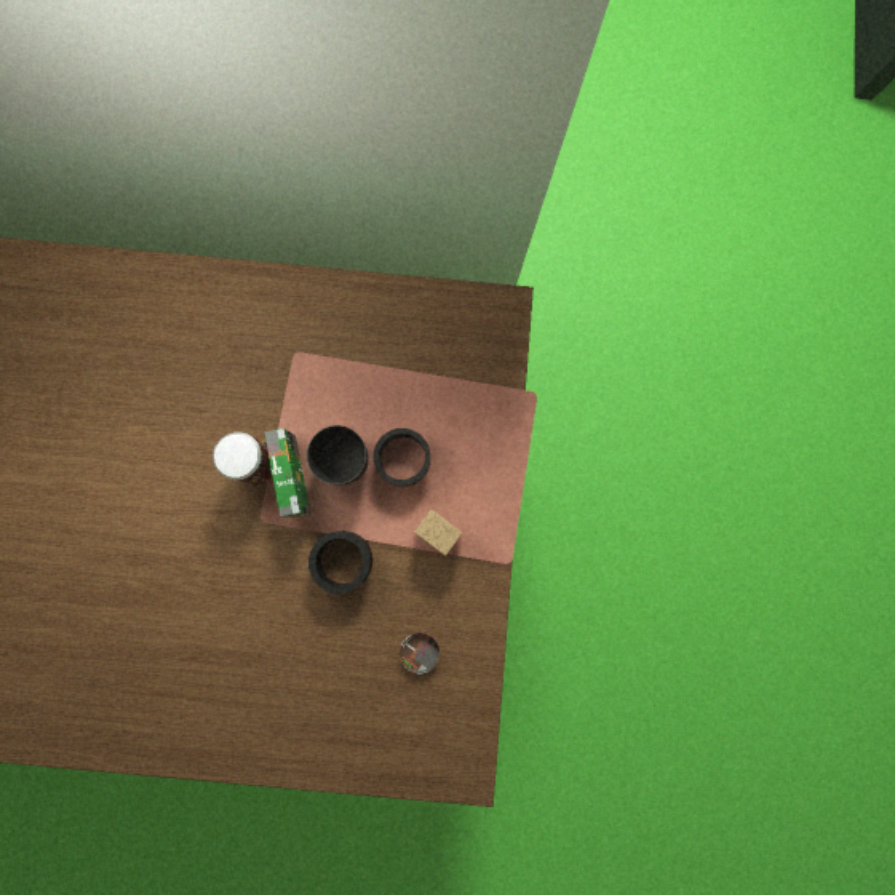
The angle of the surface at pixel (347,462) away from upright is 90°.
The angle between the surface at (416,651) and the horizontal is 0°.
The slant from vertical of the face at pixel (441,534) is 90°.
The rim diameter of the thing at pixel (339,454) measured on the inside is 9.2 centimetres.
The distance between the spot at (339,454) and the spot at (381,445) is 8.8 centimetres.
